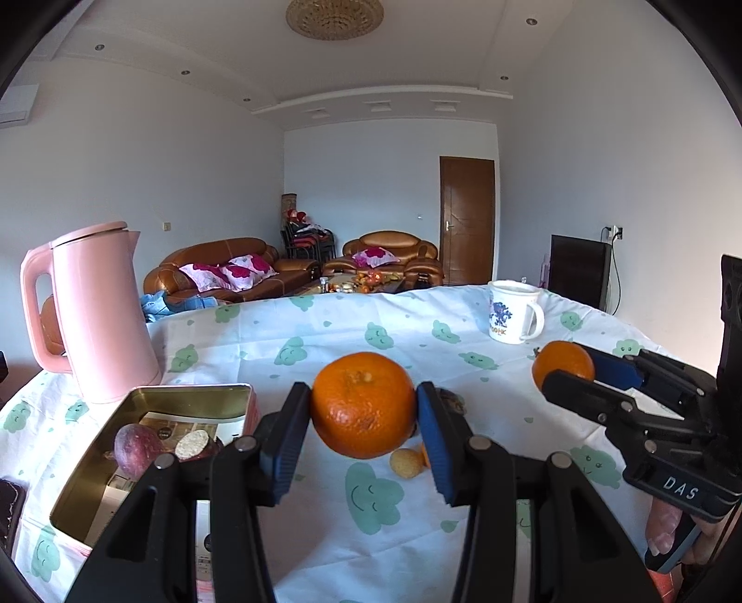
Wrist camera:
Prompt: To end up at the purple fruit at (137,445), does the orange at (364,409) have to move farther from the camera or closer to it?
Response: farther

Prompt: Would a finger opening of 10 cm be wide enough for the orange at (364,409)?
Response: yes

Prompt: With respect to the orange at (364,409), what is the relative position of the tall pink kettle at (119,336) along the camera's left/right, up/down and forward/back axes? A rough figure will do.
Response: left 30 cm, up 1 cm and forward 15 cm

